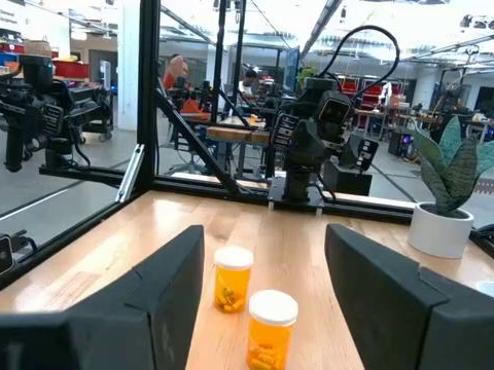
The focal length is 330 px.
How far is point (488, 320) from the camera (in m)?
0.050
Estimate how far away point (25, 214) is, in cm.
252.5
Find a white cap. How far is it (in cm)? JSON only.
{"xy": [274, 306], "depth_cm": 30.3}
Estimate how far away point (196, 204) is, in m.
0.725
